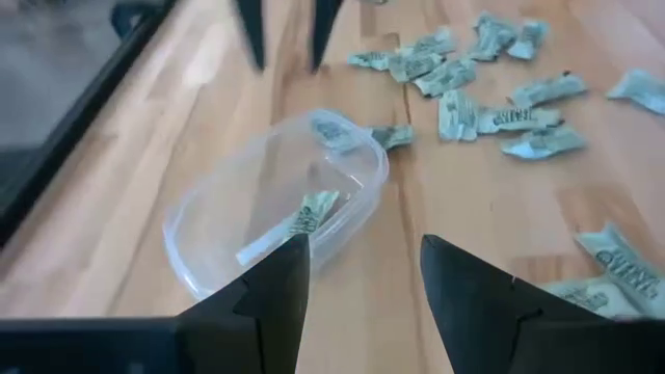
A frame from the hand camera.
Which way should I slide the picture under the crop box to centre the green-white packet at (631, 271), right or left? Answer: Left.
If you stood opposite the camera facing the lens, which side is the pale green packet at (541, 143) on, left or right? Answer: Left.
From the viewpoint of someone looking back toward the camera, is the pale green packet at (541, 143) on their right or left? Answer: Left.
